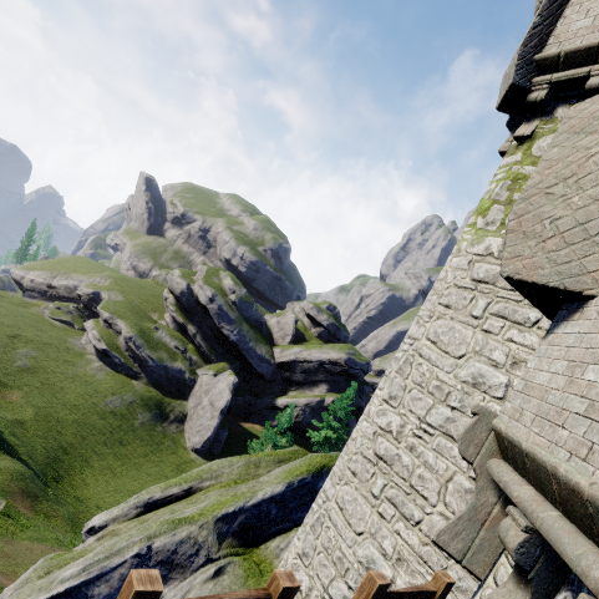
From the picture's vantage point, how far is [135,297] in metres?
55.6

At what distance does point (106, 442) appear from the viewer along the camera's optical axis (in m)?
34.3

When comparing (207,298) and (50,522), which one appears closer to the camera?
(50,522)

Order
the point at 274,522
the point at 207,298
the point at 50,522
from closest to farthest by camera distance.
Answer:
the point at 274,522, the point at 50,522, the point at 207,298

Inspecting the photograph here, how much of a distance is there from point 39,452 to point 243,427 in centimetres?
2210

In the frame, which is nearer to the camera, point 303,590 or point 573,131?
point 573,131

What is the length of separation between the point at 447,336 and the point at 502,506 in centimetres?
394

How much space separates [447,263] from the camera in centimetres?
810

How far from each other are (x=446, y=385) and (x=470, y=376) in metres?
0.43

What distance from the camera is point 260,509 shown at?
395 inches

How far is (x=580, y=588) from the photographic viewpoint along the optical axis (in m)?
2.47

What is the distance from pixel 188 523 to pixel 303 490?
3.19m

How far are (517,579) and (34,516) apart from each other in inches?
1083

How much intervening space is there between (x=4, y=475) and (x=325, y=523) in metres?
24.8

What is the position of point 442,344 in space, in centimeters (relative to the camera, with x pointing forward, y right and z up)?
(726, 255, -85)

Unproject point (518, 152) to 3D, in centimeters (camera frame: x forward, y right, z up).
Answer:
(779, 395, 261)

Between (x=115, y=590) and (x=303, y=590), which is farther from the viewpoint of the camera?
(x=115, y=590)

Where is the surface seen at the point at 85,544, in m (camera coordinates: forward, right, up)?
(10.06, -5.92, -6.79)

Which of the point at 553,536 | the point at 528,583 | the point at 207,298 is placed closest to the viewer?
the point at 553,536

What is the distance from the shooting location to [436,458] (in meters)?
6.45

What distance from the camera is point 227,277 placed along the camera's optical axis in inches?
2057

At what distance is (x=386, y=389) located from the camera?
7785 mm

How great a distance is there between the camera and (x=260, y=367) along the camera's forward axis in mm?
48792
